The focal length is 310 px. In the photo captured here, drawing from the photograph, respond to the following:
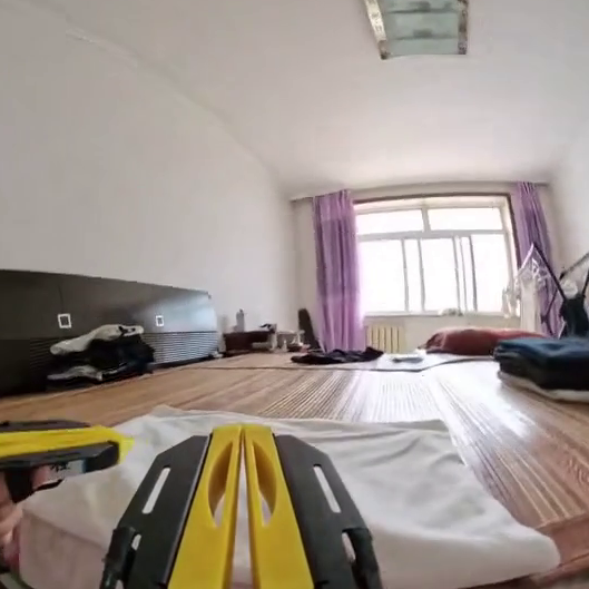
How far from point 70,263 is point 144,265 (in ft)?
2.15

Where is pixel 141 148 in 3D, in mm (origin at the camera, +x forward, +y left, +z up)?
(2441, 1221, 1339)

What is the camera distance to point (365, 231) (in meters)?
5.21

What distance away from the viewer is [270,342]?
10.300ft

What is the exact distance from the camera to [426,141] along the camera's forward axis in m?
3.92

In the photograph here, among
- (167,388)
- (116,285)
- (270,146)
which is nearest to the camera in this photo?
(167,388)

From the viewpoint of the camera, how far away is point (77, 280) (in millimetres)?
1668

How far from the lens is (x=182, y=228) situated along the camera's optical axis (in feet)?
9.23

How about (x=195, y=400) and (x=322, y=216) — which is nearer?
(x=195, y=400)

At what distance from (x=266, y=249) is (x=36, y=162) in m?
3.13

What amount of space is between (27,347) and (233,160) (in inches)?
131.96

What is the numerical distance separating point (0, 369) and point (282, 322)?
12.329ft

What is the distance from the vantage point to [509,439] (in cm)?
46.1

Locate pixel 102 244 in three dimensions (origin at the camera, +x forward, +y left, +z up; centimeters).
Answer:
(196.0, 129.8, 42.7)

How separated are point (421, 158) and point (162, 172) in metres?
3.46

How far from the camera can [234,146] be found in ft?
13.06

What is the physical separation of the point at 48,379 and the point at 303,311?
4.21 metres

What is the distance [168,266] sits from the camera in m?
2.58

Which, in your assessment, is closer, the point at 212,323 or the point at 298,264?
the point at 212,323

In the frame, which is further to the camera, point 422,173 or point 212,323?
point 422,173

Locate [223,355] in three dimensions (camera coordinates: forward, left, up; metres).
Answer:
(2.822, 0.659, -0.552)

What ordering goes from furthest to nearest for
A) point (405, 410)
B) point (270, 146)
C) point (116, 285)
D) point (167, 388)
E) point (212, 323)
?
1. point (270, 146)
2. point (212, 323)
3. point (116, 285)
4. point (167, 388)
5. point (405, 410)

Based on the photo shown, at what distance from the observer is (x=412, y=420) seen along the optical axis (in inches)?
25.28
